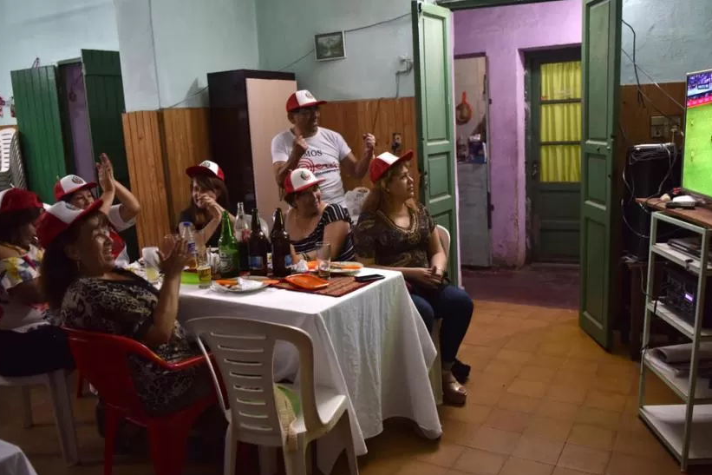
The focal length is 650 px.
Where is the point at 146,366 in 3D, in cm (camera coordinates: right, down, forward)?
(-74, 46, 231)

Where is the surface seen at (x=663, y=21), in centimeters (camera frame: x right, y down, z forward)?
(188, -132, 394)

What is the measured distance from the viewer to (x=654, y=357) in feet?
9.45

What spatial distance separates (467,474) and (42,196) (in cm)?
566

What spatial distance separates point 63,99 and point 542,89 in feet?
14.6

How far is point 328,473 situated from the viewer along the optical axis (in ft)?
8.38

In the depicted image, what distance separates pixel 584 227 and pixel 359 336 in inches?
87.7

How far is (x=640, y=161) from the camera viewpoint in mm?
3677

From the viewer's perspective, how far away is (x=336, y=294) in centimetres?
247

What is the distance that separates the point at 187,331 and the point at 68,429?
79 centimetres

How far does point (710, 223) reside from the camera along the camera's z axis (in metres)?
2.41

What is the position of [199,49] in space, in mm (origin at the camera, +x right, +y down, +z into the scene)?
(-1193, -1432, 5029)

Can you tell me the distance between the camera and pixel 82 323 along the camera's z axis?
2.28 m

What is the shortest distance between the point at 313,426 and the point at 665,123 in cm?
304

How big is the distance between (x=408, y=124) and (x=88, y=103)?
2546 millimetres

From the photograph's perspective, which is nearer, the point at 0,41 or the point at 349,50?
the point at 349,50

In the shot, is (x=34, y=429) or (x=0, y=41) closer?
(x=34, y=429)

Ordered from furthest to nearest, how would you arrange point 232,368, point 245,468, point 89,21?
point 89,21
point 245,468
point 232,368

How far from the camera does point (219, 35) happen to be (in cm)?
515

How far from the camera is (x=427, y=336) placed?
9.38ft

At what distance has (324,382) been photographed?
2410 mm

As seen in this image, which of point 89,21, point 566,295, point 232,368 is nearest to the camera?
point 232,368

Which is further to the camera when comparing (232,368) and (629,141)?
(629,141)
